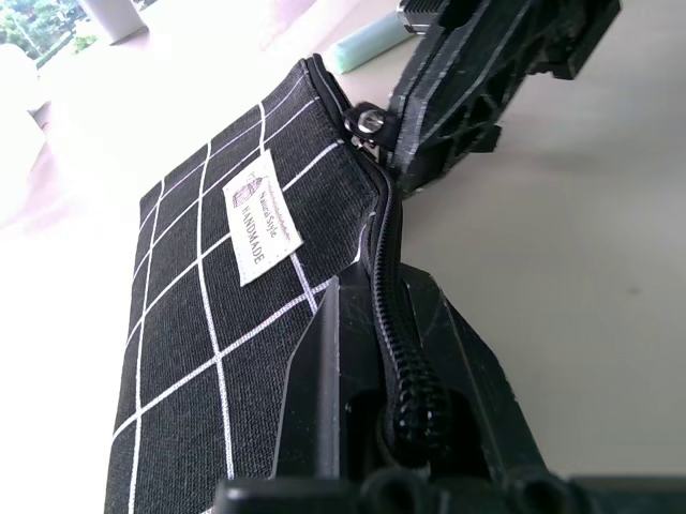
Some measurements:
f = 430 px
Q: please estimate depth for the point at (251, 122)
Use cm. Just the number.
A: 19.4
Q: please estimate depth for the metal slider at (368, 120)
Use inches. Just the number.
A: 4.8
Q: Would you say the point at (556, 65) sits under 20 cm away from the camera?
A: Yes.
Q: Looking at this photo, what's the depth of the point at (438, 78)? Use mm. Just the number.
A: 103
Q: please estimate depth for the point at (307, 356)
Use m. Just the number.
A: 0.067
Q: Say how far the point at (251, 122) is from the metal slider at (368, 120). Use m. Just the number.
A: 0.091
